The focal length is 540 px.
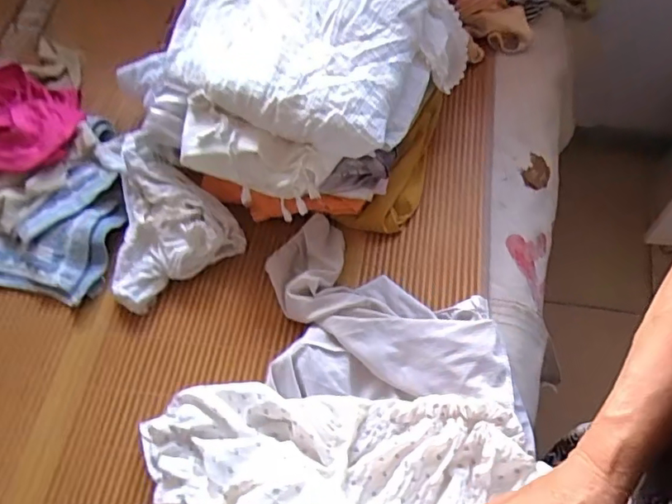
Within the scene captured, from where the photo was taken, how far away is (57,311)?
0.722 metres

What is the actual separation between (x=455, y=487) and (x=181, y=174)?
522 millimetres

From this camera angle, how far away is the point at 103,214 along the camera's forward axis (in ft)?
2.485

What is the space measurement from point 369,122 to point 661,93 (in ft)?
2.701

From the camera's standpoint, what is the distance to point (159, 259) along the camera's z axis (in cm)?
70.3

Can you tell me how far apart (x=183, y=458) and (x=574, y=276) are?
3.276 ft

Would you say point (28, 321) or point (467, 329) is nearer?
point (467, 329)

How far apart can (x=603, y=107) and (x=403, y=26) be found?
635mm

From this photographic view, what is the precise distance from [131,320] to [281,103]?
0.321 meters

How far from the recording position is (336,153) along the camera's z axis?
0.641 m

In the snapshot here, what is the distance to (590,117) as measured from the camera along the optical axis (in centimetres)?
112.5

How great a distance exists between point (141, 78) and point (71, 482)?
0.535m

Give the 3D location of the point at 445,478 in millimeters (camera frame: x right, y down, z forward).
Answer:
(112, 232, 531)

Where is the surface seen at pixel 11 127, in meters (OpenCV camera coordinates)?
(-0.430, -0.164, 0.797)

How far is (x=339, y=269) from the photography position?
0.672m

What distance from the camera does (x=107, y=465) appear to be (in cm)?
61.7

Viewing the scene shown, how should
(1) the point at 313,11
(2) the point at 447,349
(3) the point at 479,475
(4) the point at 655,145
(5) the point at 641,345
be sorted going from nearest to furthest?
(5) the point at 641,345, (3) the point at 479,475, (2) the point at 447,349, (1) the point at 313,11, (4) the point at 655,145

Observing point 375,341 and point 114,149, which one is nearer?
point 375,341

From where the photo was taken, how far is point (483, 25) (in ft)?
2.782

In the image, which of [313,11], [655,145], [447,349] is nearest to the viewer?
[447,349]

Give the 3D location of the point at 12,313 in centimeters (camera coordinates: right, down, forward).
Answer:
(-40.0, 7.9, 72.9)

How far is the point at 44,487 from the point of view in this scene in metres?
0.618

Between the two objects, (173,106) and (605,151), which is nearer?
(173,106)
